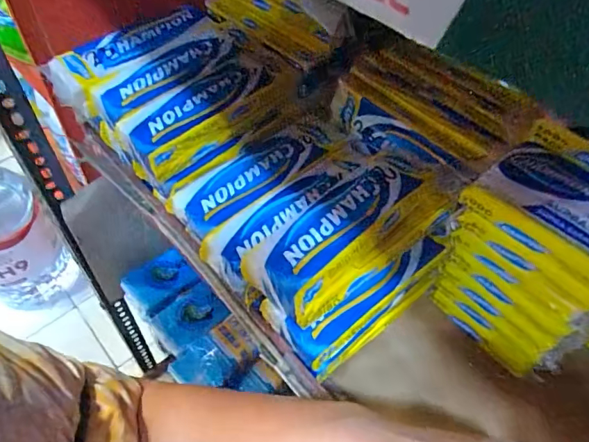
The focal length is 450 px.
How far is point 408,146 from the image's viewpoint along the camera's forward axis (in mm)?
353

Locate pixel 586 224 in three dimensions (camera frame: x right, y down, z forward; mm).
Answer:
(157, 2, 260)

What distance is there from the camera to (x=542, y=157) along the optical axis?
0.286 meters

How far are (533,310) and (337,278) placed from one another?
5.07 inches

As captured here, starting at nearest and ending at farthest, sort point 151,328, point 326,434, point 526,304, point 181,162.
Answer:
point 326,434
point 526,304
point 181,162
point 151,328

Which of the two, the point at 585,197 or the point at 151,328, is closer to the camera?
the point at 585,197

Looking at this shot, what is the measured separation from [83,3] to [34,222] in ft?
2.109

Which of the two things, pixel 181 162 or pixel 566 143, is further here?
pixel 181 162

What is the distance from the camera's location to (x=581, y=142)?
0.280 metres

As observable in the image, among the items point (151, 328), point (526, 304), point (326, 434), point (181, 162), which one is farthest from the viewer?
point (151, 328)

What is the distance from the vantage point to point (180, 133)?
33.2 cm

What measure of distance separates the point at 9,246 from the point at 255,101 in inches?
31.79

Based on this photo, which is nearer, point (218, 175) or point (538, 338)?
point (538, 338)

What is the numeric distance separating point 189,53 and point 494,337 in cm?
32.6

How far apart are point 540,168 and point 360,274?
4.83 inches

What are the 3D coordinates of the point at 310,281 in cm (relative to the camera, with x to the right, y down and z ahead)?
(0.9, 3.4, 26.1)

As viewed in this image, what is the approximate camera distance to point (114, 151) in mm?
411

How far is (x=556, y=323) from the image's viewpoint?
291 mm

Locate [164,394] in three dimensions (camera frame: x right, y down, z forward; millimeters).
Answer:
(-93, 123, 315)

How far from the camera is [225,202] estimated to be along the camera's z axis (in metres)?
0.338

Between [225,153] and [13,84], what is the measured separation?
209mm

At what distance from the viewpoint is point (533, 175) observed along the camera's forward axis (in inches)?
11.01

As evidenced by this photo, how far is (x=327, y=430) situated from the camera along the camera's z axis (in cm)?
24.5
